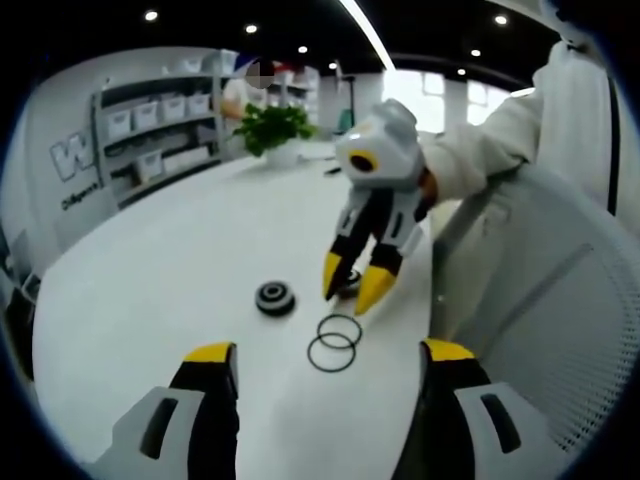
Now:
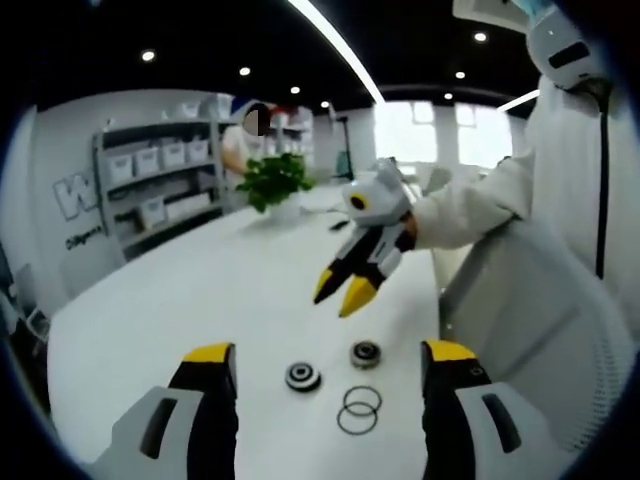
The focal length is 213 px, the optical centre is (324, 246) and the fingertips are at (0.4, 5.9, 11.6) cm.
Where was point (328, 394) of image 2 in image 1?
[301, 321]
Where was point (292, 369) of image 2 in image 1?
[263, 288]
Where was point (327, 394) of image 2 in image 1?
[300, 321]
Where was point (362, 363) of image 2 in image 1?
[344, 289]
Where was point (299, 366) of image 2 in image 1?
[272, 285]
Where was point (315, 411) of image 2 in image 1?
[285, 340]
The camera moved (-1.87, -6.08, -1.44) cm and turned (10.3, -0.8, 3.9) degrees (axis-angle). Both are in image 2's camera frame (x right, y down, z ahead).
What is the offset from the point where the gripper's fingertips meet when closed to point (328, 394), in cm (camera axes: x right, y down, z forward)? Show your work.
Same point in image 1: (301, 321)
Lens distortion: too large to triangulate
Depth by eye ≈ 21.3 cm
Right of the camera ≈ 0.4 cm
Down from the camera ≈ 17.9 cm
From the fingertips = (right, down, depth) - fingertips = (0.4, 17.9, 21.3) - (0.4, 5.9, 11.6) = (0.0, 12.0, 9.7) cm
Between the fingers? no
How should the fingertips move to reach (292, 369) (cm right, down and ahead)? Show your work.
Same point in image 1: (263, 288)
Lens distortion: too large to triangulate
Depth by eye ≈ 23.3 cm
Right of the camera ≈ -4.0 cm
Down from the camera ≈ 15.4 cm
From the fingertips = (right, down, depth) - fingertips = (-4.0, 15.4, 23.3) - (0.4, 5.9, 11.6) = (-4.4, 9.5, 11.7) cm
Between the fingers? no
